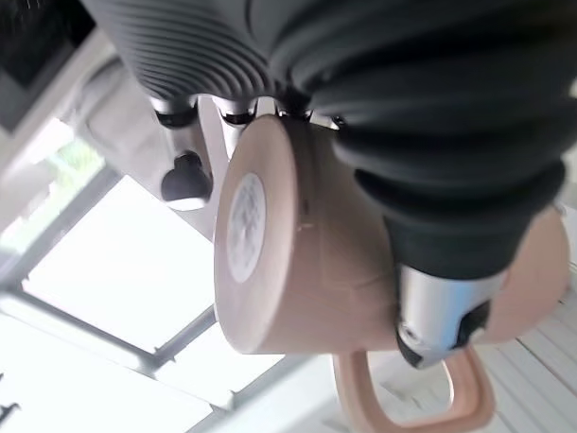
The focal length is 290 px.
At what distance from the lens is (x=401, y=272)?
0.253ft

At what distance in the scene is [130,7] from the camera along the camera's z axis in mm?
65

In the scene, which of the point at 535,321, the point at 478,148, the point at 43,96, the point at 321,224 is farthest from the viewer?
the point at 43,96

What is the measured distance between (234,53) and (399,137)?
49mm

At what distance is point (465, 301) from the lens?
0.072m

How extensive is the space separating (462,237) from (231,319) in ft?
0.249

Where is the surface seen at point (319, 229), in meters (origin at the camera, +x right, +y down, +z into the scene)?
(0.008, 0.004, 0.081)

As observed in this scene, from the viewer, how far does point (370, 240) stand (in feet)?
0.278

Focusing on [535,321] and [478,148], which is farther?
[535,321]

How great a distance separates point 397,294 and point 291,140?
0.055m

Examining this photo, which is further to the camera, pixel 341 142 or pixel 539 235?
pixel 539 235

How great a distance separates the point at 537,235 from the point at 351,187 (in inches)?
2.75

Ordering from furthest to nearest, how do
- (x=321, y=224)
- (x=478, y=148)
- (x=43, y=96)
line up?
1. (x=43, y=96)
2. (x=321, y=224)
3. (x=478, y=148)

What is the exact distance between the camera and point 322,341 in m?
0.089

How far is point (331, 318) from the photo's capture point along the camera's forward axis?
0.282 feet

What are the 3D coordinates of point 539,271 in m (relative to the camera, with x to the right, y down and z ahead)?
(0.088, 0.019, 0.100)

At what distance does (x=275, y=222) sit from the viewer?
0.282 ft

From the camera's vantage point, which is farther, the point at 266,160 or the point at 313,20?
the point at 266,160

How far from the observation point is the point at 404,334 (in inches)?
3.38

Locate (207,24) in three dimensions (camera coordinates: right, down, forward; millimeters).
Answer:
(-18, -42, 68)

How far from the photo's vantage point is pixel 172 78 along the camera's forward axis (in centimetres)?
9.5

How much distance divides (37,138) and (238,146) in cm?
101.7
